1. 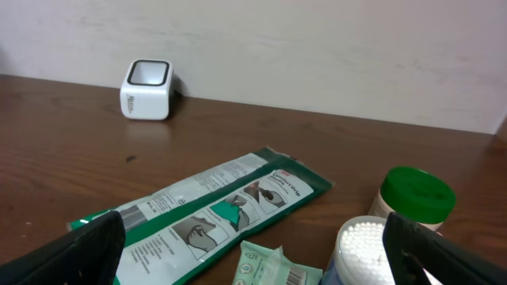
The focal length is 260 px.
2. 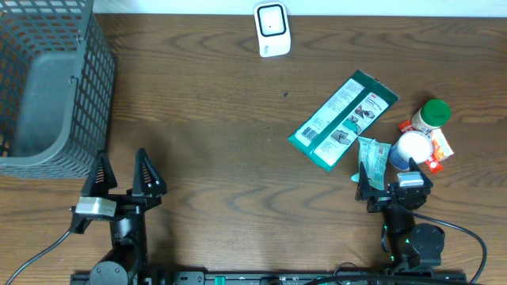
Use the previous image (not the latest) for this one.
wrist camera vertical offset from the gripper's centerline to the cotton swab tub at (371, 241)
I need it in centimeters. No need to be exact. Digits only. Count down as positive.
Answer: 9
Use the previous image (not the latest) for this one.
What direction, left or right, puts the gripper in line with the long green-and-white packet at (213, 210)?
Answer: left
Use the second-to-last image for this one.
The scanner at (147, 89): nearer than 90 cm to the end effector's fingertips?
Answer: yes
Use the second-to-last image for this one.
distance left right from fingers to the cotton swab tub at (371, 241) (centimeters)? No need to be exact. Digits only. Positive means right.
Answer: 10
